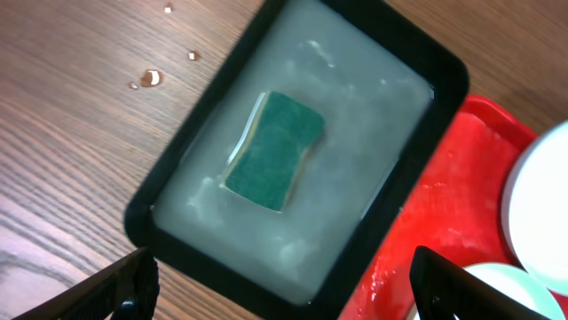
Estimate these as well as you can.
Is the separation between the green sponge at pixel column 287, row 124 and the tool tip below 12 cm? nope
